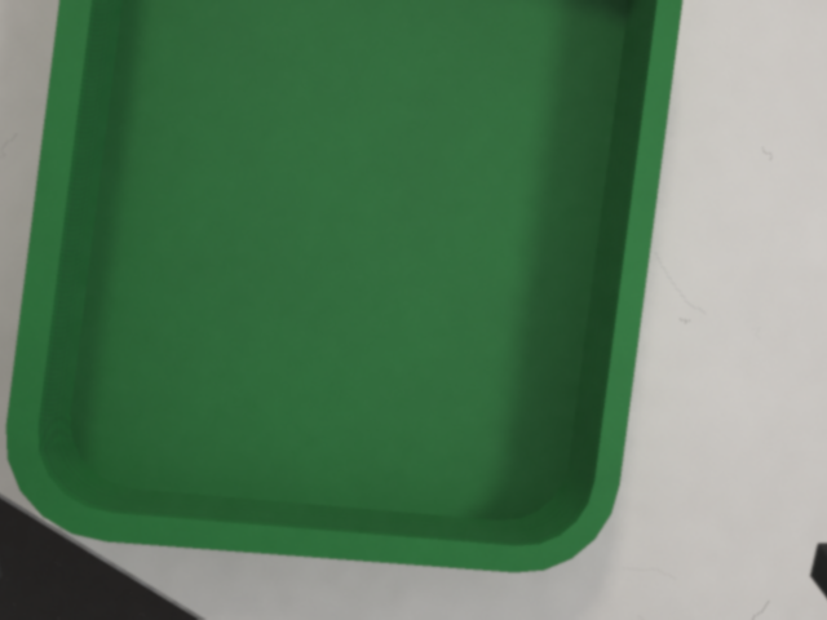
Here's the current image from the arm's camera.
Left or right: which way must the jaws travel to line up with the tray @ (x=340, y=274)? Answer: Left.
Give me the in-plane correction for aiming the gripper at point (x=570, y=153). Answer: 4.8 centimetres right, 2.6 centimetres up.
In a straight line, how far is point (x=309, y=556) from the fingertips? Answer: Around 12.2 centimetres.
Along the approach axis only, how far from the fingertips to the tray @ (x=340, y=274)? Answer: Around 14.0 centimetres.
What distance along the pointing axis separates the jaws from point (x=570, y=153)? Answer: Around 16.0 centimetres.
